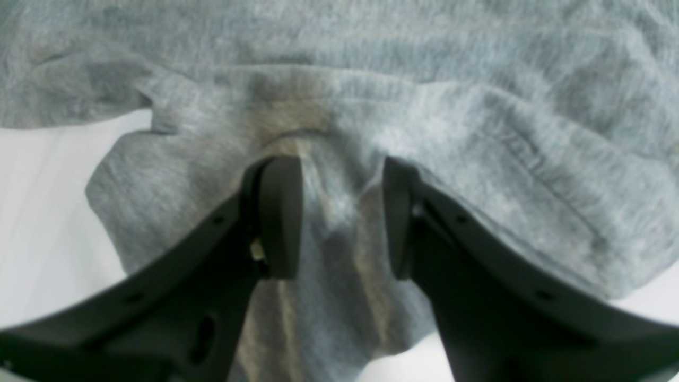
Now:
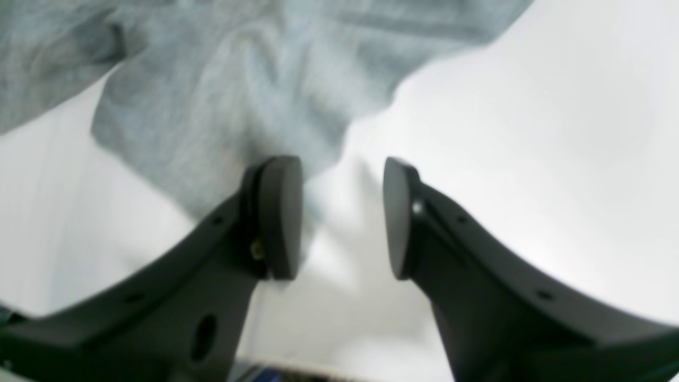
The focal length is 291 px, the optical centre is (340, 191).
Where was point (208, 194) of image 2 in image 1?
hidden
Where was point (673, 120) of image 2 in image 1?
out of view
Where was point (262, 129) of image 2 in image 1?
hidden
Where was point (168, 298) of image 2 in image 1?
on the gripper
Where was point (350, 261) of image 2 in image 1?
out of view
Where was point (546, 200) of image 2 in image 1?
out of view
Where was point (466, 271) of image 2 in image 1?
on the gripper
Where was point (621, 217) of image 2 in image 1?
out of view
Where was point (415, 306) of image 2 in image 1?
out of view
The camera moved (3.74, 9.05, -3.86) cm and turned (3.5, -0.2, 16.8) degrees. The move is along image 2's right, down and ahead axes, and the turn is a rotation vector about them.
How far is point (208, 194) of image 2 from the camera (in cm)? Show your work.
In image 1: hidden, so can't triangulate
Depth ≈ 17.4 cm
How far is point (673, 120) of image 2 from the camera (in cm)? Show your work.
In image 1: out of view, so can't triangulate
Depth ≈ 12.3 cm
